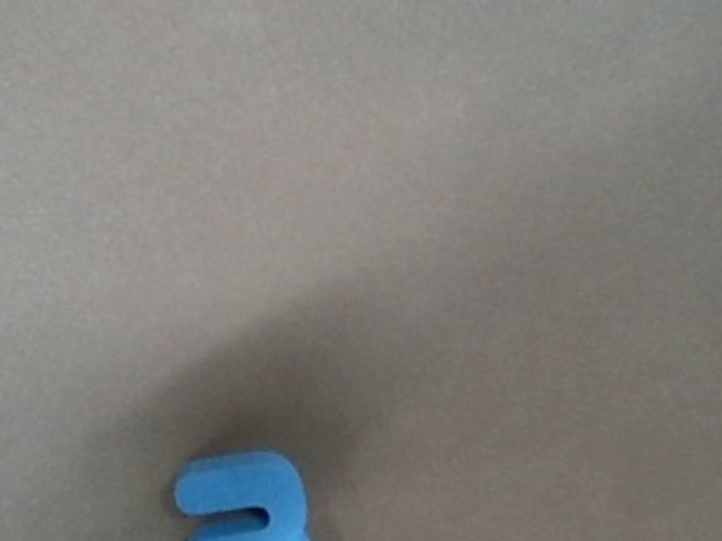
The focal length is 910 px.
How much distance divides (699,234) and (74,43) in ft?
0.399

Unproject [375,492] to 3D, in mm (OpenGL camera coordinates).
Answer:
(3, -44, -180)

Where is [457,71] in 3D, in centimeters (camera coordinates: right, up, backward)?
(1.8, 3.6, -16.8)

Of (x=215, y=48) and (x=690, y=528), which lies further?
(x=690, y=528)

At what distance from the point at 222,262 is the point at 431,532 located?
2.70 inches

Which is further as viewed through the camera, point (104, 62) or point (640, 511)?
point (640, 511)

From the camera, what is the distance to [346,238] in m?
0.171

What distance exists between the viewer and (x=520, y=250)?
6.87 inches

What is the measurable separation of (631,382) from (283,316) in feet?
0.230

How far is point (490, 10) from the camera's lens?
6.57 inches

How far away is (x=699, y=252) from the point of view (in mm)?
178

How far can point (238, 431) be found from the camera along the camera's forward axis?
0.573 ft

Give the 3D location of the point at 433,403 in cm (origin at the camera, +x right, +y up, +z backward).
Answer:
(1.4, -2.6, -17.8)

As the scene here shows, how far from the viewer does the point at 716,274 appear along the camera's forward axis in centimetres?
17.9

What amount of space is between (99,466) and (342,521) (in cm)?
4.8

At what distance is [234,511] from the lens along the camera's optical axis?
17.8 cm

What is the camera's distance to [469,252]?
174 millimetres

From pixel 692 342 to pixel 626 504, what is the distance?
0.117 ft

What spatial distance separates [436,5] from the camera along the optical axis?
16.6cm

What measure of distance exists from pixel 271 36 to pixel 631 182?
0.073 meters
